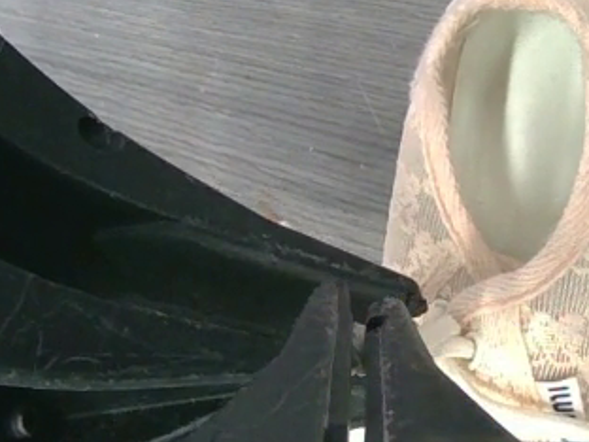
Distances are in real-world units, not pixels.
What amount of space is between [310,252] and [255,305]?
16mm

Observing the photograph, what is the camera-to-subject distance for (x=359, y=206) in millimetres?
290

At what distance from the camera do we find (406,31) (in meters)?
0.264

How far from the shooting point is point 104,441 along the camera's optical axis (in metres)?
0.164

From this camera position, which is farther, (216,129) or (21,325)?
(216,129)

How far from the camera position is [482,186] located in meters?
0.186

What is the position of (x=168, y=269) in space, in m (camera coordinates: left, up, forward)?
(0.024, -0.010, 0.166)

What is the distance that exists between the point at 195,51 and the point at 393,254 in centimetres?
15.5

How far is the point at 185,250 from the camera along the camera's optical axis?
16.2cm

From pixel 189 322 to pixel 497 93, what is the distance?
0.084 m

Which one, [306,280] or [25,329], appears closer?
[25,329]

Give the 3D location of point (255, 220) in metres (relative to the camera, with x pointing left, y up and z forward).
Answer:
(0.007, 0.000, 0.169)

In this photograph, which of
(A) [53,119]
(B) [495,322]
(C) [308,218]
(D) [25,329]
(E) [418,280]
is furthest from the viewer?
(C) [308,218]

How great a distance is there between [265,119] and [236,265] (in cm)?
15.3

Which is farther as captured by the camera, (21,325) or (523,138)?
(523,138)

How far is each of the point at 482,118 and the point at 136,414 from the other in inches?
3.83

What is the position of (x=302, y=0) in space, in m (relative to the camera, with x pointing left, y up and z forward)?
(-0.004, 0.078, 0.289)

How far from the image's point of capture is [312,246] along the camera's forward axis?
0.567 ft

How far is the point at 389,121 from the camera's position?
0.901ft

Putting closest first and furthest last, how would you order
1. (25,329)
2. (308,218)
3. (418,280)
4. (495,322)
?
(25,329), (495,322), (418,280), (308,218)

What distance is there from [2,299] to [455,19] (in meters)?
0.097

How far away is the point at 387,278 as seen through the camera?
0.586 ft

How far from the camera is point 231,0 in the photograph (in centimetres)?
31.1
